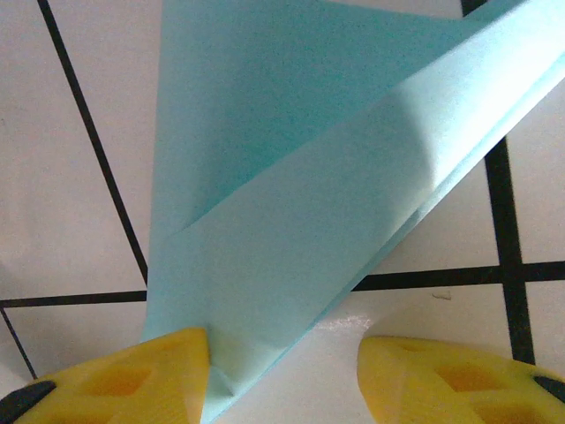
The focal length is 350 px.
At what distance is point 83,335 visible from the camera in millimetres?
131

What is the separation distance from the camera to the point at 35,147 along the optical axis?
107mm

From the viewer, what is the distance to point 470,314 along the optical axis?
7.1 cm

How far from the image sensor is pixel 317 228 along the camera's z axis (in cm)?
7.8

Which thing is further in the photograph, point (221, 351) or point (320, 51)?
point (221, 351)

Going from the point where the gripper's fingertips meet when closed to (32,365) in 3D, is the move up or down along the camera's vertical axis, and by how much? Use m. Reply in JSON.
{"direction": "down", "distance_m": 0.033}

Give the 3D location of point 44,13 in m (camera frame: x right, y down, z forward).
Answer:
(-0.061, -0.052, 0.089)

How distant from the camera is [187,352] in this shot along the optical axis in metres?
0.08

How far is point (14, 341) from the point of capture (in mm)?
154

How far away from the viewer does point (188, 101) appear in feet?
0.27

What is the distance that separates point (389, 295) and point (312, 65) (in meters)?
0.05

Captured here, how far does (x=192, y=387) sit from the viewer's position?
81mm

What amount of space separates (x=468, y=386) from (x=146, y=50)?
100mm

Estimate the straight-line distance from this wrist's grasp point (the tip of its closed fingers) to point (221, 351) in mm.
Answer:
21

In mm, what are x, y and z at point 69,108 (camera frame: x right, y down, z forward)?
(-59, -30, 96)

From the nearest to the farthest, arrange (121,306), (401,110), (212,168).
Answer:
(401,110), (212,168), (121,306)

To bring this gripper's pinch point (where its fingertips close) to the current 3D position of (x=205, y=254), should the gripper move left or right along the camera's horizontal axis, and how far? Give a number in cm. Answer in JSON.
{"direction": "left", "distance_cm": 2.3}

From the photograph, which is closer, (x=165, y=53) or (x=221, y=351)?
(x=165, y=53)

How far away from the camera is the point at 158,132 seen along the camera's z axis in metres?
0.09

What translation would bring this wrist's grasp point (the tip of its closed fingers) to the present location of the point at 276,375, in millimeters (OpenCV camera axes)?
(-4, 11, 5)

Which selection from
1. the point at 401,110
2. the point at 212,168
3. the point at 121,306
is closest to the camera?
the point at 401,110

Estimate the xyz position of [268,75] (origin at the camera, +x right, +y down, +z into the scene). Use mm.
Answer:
(-3, -29, 72)

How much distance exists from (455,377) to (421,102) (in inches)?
2.16

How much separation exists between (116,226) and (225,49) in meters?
0.06

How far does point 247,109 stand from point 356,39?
0.085ft

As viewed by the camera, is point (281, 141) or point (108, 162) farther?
point (108, 162)

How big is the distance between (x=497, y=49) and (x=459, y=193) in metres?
0.02
